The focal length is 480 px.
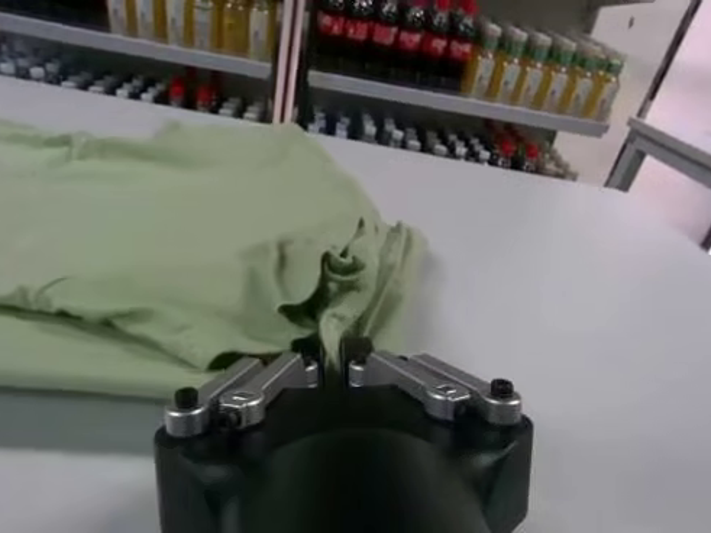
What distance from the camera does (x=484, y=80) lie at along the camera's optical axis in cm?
135.6

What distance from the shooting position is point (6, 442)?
17.9cm

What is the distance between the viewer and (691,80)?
1.99 meters

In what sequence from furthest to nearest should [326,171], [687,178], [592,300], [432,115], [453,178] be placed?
[687,178] → [432,115] → [453,178] → [326,171] → [592,300]

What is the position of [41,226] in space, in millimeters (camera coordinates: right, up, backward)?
(-203, 26, -304)

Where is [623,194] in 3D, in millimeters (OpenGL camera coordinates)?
(337, 90, -610)

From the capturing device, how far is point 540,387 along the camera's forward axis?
0.874 ft

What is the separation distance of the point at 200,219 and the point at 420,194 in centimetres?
22.1

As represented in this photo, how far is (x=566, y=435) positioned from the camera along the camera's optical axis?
23.9 centimetres

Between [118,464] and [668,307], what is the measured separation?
0.39 metres

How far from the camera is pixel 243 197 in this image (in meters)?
0.39

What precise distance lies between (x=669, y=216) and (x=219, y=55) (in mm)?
2103

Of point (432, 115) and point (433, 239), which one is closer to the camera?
point (433, 239)

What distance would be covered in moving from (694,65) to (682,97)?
12.3 centimetres

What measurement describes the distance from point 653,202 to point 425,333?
2372 mm

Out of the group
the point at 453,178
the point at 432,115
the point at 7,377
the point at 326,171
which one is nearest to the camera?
the point at 7,377

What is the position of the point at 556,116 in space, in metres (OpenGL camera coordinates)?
(0.576, 0.429, -1.386)

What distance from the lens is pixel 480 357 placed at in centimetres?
27.8

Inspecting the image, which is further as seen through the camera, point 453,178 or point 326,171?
point 453,178

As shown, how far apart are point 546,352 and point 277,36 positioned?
116.2 centimetres

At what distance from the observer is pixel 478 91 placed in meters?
1.37

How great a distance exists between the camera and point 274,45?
1.28 meters

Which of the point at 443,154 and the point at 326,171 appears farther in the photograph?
the point at 443,154
